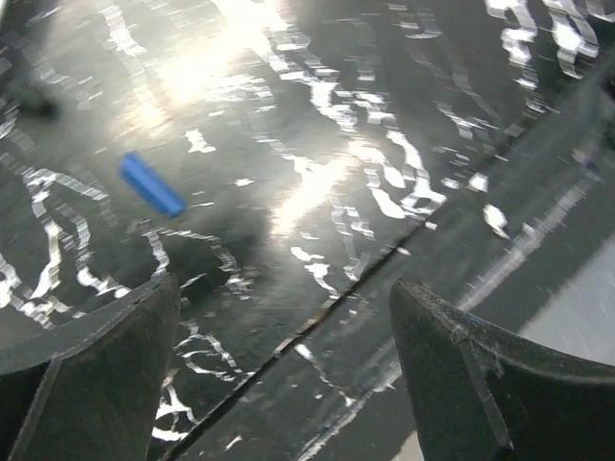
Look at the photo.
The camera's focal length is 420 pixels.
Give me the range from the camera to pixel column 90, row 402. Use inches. Pixel column 90, row 402 sits about 3.2 inches away.
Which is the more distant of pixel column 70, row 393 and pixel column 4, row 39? Farther: pixel column 4, row 39
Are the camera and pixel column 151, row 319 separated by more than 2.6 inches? Yep.
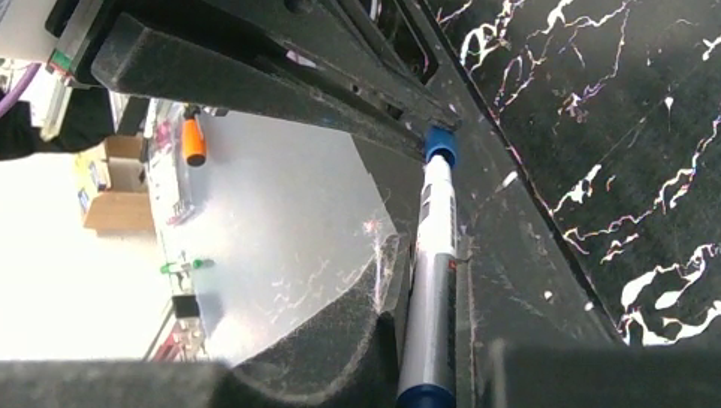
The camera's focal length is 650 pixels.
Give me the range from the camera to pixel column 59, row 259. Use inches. Pixel column 59, row 259 sits about 98.5 inches away.
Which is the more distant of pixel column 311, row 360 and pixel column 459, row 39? Farther: pixel column 459, row 39
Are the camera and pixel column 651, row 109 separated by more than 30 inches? Nope.
